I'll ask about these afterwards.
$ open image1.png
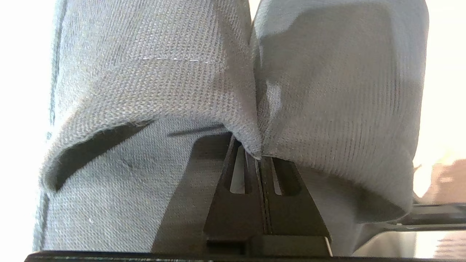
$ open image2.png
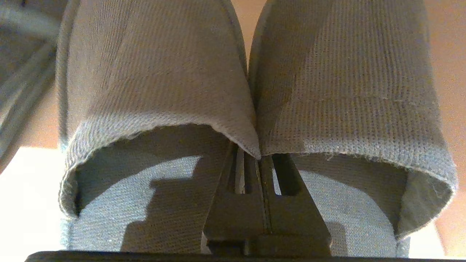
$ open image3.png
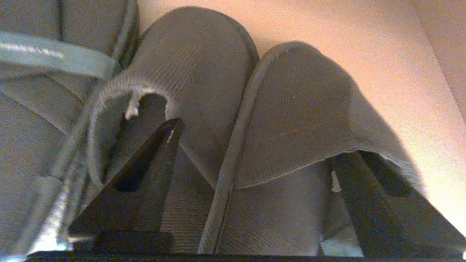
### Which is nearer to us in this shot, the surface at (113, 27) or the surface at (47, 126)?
the surface at (47, 126)

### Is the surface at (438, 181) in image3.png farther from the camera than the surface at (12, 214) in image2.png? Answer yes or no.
yes

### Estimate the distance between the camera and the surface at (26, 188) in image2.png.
186 millimetres

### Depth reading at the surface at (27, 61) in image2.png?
203 millimetres

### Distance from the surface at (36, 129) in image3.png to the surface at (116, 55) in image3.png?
74 millimetres

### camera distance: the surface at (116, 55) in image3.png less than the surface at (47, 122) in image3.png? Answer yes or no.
no

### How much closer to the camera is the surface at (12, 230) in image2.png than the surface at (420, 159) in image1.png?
441 millimetres

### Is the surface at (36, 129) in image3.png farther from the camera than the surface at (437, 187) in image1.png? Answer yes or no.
no

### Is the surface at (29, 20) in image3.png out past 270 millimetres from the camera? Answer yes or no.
no

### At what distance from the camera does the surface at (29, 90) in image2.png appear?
204 millimetres

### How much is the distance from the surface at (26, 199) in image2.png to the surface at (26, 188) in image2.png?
9 millimetres

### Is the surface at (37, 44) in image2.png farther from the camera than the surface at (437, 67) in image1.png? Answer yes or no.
no

